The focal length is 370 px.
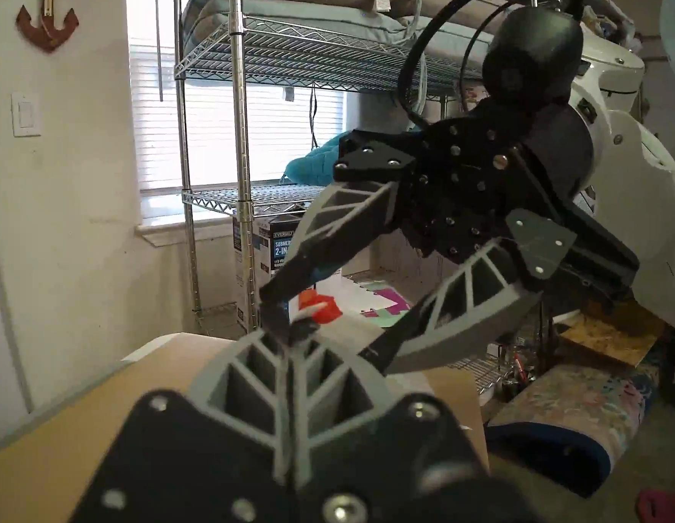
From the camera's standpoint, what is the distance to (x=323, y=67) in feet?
3.405

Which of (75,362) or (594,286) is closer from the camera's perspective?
(594,286)

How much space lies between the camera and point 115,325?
108.9 centimetres

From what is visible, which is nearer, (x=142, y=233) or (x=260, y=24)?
(x=260, y=24)

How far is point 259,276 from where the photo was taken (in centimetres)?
88.5

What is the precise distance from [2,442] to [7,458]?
29 mm

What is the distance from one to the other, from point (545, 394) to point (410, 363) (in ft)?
5.530

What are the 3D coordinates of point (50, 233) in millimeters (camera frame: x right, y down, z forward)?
(-813, -72, 914)

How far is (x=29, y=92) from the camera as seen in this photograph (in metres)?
0.789

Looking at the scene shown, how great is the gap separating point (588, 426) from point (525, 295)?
1497 mm

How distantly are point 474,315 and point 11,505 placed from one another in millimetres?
414

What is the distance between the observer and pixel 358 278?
5.158 ft

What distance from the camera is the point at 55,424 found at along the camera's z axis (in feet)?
1.214

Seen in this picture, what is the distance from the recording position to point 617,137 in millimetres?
227

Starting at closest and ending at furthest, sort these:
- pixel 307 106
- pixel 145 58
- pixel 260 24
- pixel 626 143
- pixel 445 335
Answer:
pixel 445 335
pixel 626 143
pixel 260 24
pixel 145 58
pixel 307 106

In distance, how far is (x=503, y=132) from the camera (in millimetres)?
158

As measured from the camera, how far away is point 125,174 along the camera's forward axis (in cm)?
99.8

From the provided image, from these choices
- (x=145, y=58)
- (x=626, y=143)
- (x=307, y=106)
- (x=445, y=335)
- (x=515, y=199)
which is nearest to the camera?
(x=445, y=335)

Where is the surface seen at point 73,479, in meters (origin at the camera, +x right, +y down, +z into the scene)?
(-0.250, 0.217, 0.304)

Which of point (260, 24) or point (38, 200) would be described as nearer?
point (260, 24)

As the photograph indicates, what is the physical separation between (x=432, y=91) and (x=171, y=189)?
1.122 m

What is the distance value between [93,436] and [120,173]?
2.811 feet

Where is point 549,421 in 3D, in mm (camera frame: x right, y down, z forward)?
(768, 576, 1309)
